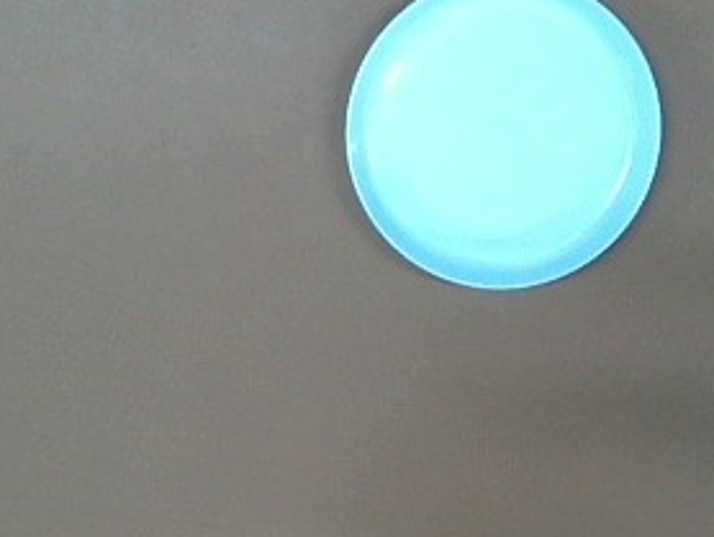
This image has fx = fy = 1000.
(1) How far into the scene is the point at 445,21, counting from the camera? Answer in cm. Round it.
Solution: 59
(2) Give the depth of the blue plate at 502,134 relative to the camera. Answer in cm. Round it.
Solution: 60
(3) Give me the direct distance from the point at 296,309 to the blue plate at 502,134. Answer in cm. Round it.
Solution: 17
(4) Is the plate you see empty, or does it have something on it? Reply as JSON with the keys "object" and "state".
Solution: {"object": "plate", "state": "empty"}
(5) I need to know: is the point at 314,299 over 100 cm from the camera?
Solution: No.
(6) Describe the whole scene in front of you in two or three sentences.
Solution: A round, pale blue plate with a slightly darker blue rim sits on a plain grey-brown surface. It is towards the upper right, with its top edge cut off by the frame. The rest of the surface is bare.
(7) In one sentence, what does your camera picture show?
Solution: It shows a bright, light blue round plate lying on an otherwise bare grey-brown surface.
